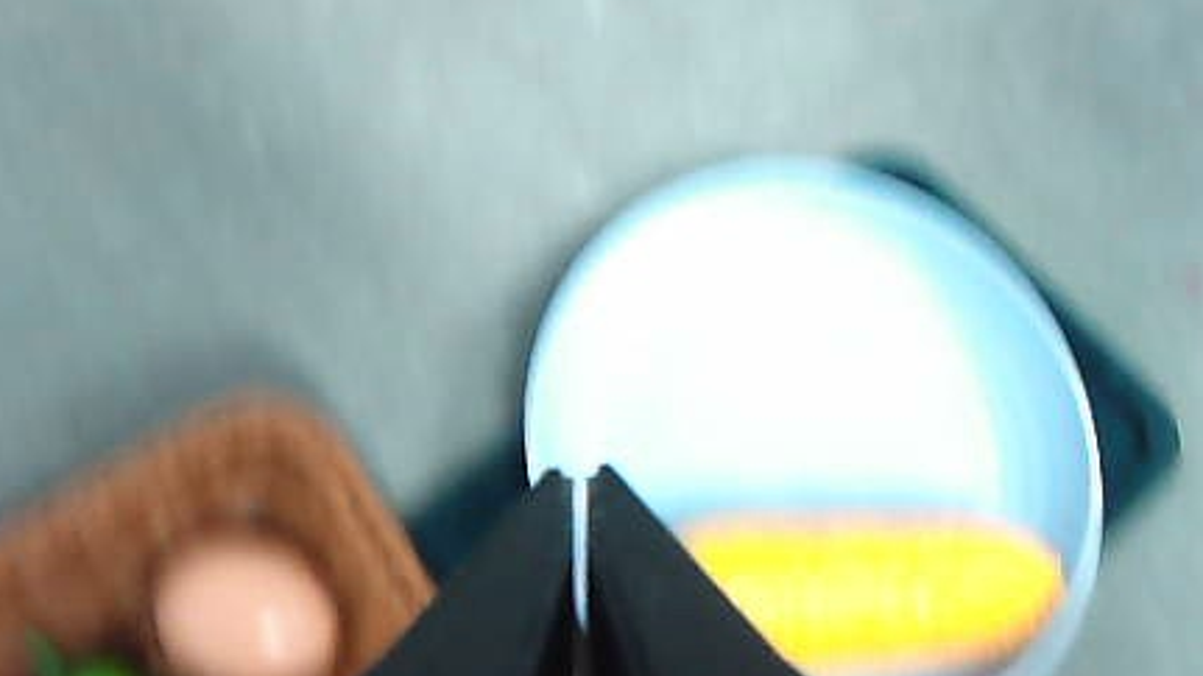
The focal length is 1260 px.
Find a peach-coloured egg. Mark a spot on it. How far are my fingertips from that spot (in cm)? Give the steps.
Where the fingertips would meet: pixel (592, 501), depth ≈ 12.3 cm
Peach-coloured egg: pixel (241, 607), depth ≈ 39.4 cm
Ahead = object depth - fingertip depth = 39.4 - 12.3 = 27.1 cm
Right of the fingertips ≈ -10.7 cm
Down from the fingertips ≈ 9.8 cm
Straight-line distance = √(ahead² + right² + down²) = √(27.1² + (-10.7)² + 9.8²) = 30.7 cm
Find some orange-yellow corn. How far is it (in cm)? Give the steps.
Location: (849, 593)
Edge pixels: (873, 518), (873, 669)
Span in the image = 669 - 518 = 151 px
Physical span ≈ 4.9 cm
Depth = focal length × physical span / span in the image = 1260 × 4.9 / 151 = 40.9 cm
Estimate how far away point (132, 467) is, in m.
0.399
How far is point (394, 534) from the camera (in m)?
0.402
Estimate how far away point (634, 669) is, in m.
0.088
